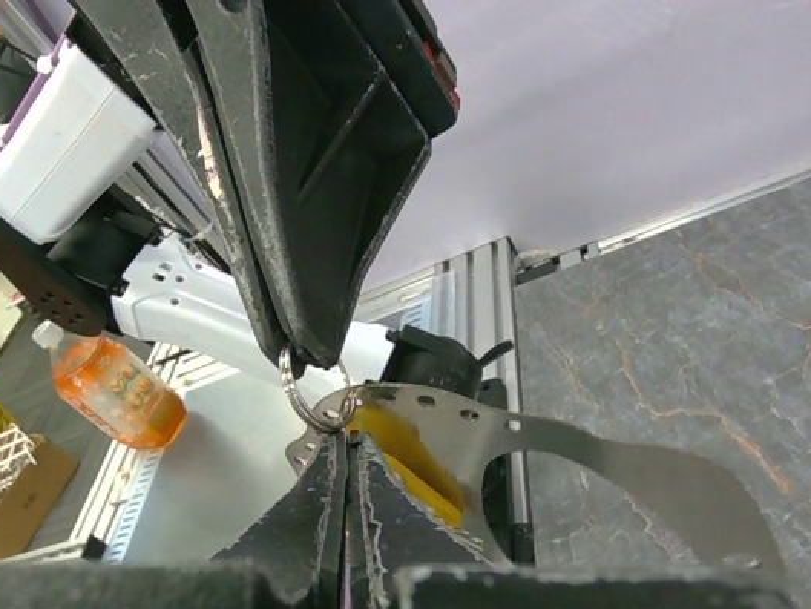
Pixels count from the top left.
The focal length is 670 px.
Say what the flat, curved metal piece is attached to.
A metal split ring.
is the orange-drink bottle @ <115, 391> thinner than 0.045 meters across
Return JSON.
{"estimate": false}
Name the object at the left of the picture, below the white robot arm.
A bottle of orange drink.
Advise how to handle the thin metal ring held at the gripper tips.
Pinch it firmly between the fingertips.
